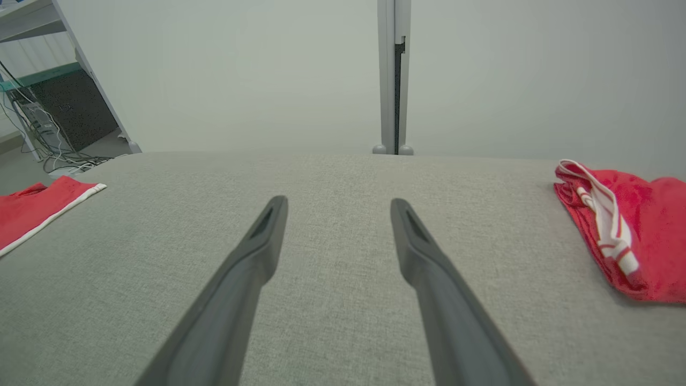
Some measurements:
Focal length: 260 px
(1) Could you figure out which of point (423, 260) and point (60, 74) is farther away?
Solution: point (60, 74)
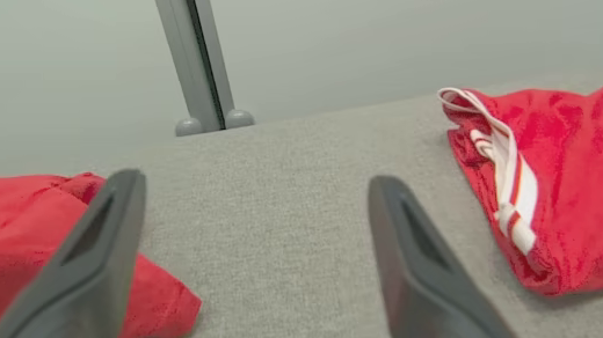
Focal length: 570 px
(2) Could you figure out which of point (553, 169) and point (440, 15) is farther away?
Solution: point (440, 15)
